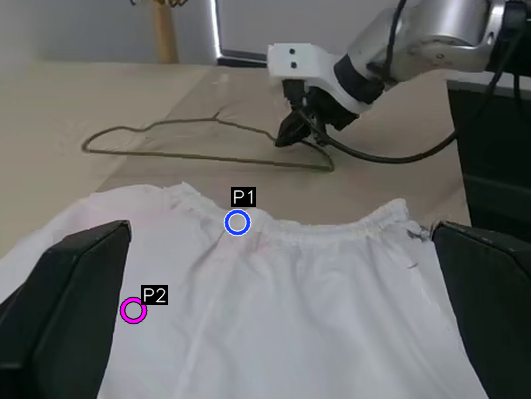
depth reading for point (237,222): 40.6 cm
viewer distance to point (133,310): 32.5 cm
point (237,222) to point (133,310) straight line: 12.4 cm
